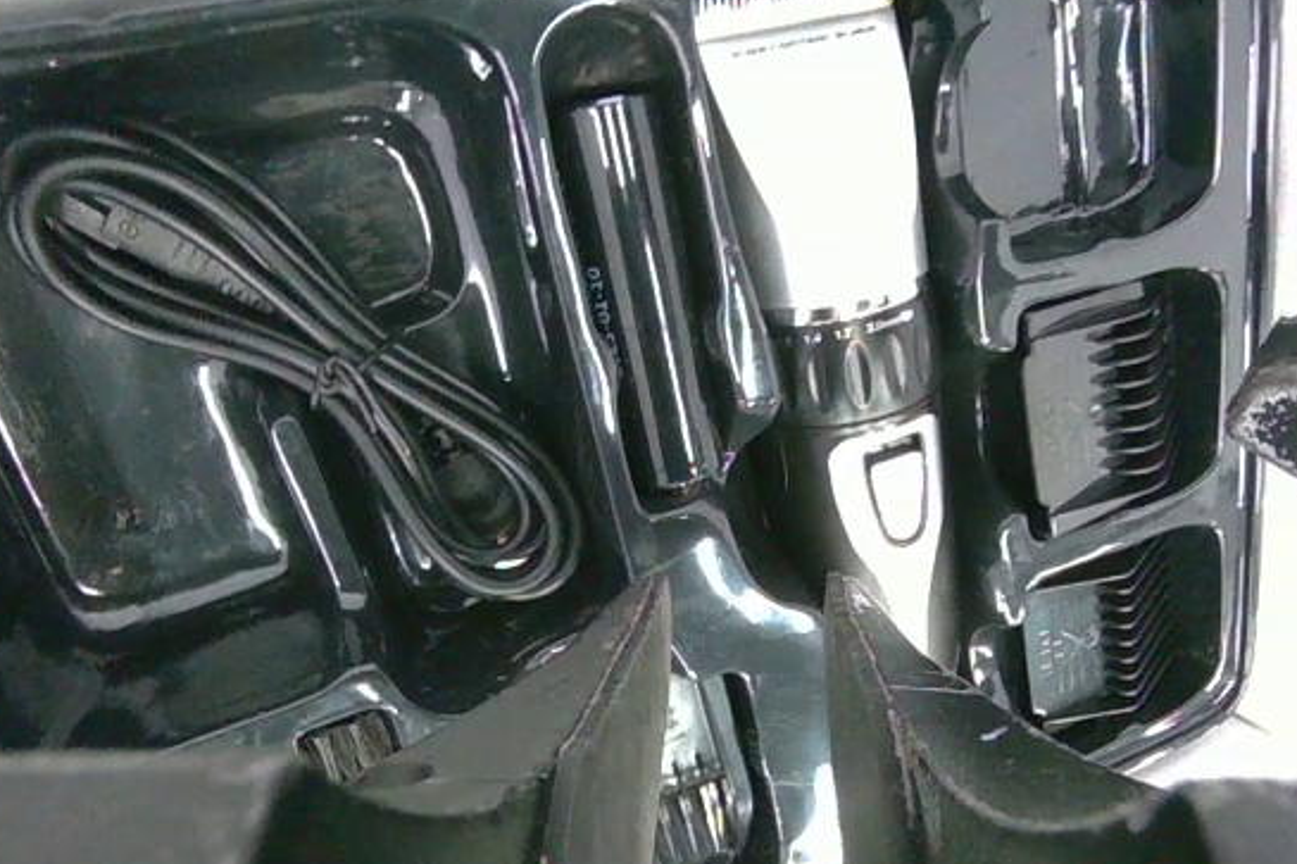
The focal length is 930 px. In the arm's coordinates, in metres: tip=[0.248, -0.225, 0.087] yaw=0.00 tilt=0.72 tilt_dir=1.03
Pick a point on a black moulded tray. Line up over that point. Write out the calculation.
Black moulded tray: pixel (389, 101)
Going straight down, the gripper lands at: (694, 557)
Error right in the image ≈ -0.043 m
Error up in the image ≈ 0.080 m
Image right, in the arm's axes = (cos(yaw), sin(yaw)) = (cos(0.00), sin(0.00)) = (1.000, 0.000)
Image up, in the arm's axes = (-sin(yaw), cos(yaw)) = (0.000, 1.000)
Move = error right · image right + error up · image up = -0.043 · (1.000, 0.000) + 0.080 · (0.000, 1.000) = (-0.043, 0.080) m
New position = tip + move = (0.248, -0.225) + (-0.043, 0.080) = (0.205, -0.145) m
Distance to move = √((-0.043)² + 0.080²) = 0.091 m
Lined up before the move (within 0.02 m)? 0.091 ≥ 0.02, so no
